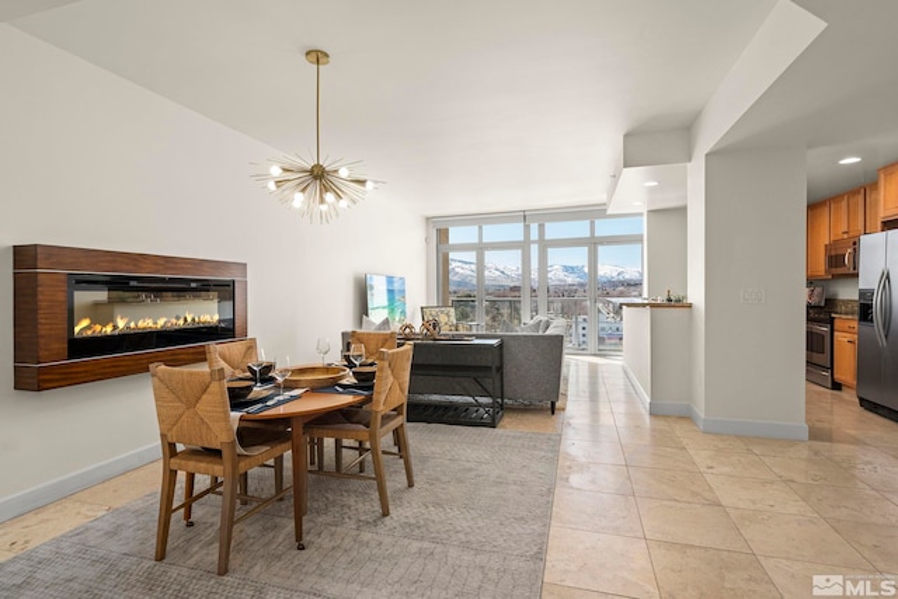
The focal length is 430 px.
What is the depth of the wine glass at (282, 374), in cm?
226.9
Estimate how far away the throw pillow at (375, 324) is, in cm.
547.7
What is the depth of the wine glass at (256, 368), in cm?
231.2
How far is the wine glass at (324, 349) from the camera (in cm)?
263.5
